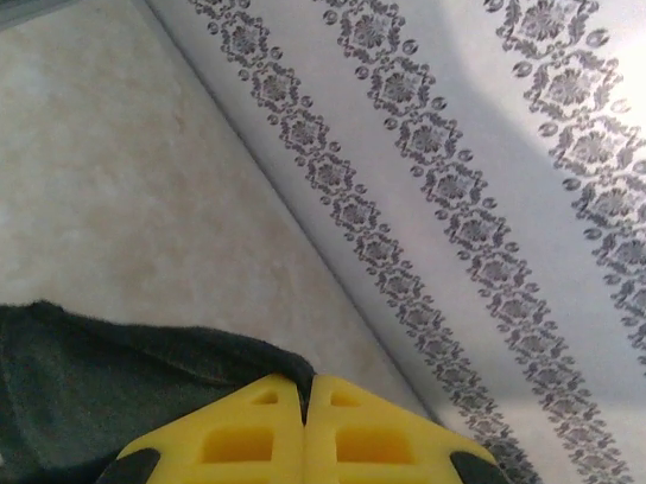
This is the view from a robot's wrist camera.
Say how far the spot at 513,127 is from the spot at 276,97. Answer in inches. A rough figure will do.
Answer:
10 in
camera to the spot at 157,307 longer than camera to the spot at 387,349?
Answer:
Nope
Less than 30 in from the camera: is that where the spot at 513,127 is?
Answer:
Yep
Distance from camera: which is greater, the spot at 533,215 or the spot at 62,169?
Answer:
The spot at 533,215
